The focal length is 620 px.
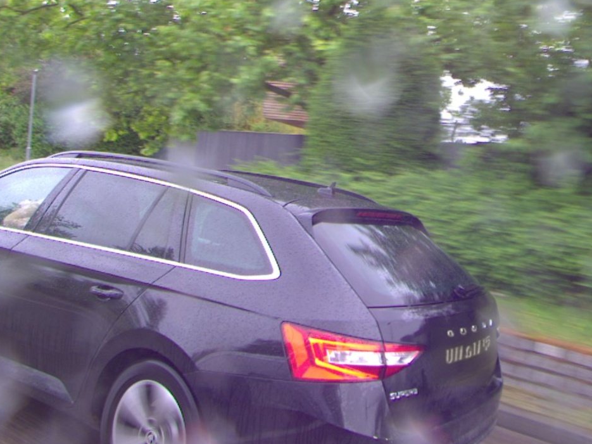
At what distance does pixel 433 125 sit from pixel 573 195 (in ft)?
9.54

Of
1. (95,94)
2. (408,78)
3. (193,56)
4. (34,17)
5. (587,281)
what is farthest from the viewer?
(95,94)

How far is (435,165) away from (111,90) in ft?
35.5

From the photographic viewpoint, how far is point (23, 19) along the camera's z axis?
13582 millimetres

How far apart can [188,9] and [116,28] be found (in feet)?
10.9

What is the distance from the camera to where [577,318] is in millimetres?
5814

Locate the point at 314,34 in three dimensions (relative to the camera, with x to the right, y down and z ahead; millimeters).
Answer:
(349, -3225, 11106)

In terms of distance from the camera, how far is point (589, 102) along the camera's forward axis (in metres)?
6.49

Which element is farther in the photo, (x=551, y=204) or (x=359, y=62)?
(x=359, y=62)

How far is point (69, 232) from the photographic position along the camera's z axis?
3.40m

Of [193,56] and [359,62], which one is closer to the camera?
[359,62]

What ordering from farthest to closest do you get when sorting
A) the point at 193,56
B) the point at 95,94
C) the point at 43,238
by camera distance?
the point at 95,94 → the point at 193,56 → the point at 43,238

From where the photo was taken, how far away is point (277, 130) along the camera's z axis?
30767 millimetres

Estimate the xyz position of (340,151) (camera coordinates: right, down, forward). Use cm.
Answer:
(67, -99, 901)

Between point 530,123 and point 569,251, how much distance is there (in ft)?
6.93

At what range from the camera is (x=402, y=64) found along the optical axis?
29.0ft

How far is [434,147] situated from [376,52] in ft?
5.14

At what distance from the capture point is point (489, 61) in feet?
23.9

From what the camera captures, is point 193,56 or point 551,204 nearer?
point 551,204

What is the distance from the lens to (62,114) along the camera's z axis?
30.2 metres

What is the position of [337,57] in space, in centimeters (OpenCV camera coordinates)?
(66, -242, 948)

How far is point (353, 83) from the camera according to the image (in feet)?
29.5

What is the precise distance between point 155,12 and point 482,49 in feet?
26.5
